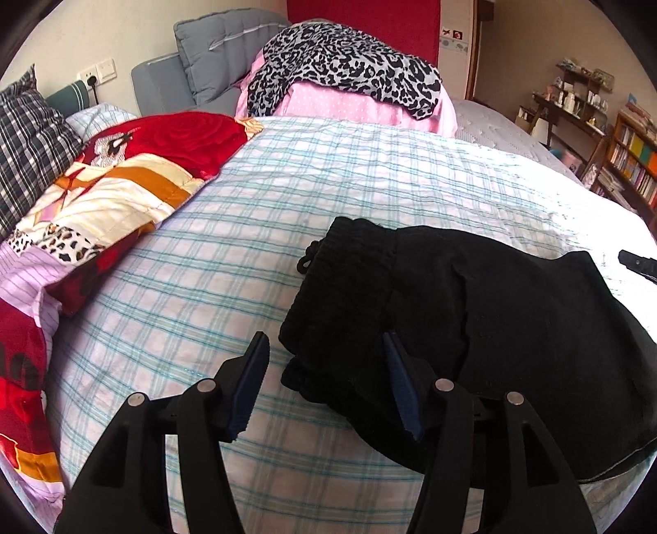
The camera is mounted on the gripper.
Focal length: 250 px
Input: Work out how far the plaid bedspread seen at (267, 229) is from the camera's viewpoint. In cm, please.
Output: 26.0 cm
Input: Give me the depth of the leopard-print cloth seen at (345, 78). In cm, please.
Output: 61.7 cm
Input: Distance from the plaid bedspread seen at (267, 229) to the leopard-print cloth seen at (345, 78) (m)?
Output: 0.674 m
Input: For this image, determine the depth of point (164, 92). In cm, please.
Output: 64.7 cm
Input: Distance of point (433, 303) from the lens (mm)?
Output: 151 mm
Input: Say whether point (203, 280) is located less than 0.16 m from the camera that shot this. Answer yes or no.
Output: No
